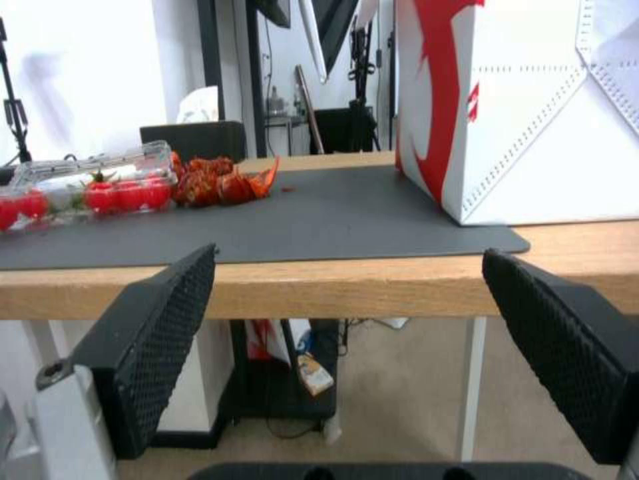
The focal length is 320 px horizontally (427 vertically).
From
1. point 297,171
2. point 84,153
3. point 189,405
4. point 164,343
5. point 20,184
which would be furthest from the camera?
point 189,405

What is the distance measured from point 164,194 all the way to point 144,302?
0.353 metres

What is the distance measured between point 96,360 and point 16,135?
3.228ft

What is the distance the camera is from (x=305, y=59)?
2.684m

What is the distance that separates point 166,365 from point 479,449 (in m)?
1.204

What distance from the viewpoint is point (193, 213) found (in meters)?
0.381

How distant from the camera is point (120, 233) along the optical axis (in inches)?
12.92

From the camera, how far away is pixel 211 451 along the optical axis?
112.6 centimetres

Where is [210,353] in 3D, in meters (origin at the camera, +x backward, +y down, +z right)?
(-1.160, 0.304, -0.393)

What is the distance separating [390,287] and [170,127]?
0.733m

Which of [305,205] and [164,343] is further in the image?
[305,205]

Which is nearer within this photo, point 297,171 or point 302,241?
point 302,241

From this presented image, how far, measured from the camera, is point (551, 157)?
0.255m

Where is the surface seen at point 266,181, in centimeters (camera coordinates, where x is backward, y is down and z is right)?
(-43.2, -6.0, -7.1)

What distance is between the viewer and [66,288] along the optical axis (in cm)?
23.1

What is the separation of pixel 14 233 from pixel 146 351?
0.409 meters

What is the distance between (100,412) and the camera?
69mm

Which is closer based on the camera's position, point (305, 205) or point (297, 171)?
point (305, 205)

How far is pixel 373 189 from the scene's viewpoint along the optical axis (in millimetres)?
428

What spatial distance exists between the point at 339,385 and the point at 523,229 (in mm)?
1198

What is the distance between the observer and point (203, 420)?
1127 mm

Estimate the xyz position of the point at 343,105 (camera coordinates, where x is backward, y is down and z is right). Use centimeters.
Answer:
(-276.8, -87.2, 20.0)

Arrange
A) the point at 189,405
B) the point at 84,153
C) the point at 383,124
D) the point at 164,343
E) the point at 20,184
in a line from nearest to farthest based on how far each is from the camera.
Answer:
1. the point at 164,343
2. the point at 20,184
3. the point at 84,153
4. the point at 189,405
5. the point at 383,124
